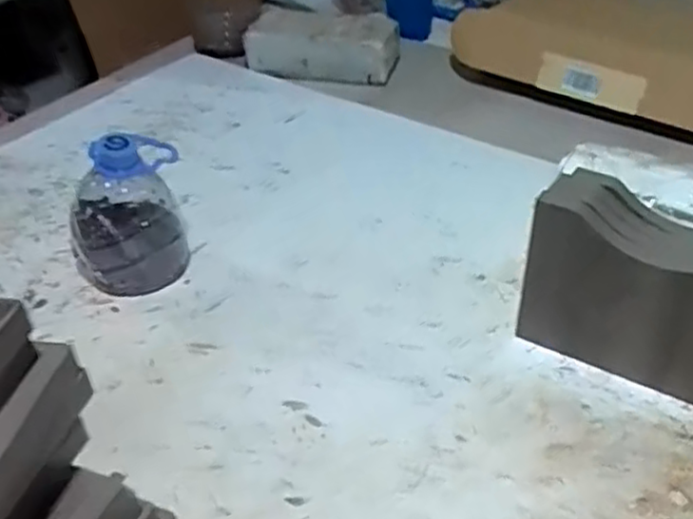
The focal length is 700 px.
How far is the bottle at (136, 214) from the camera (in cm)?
62.1
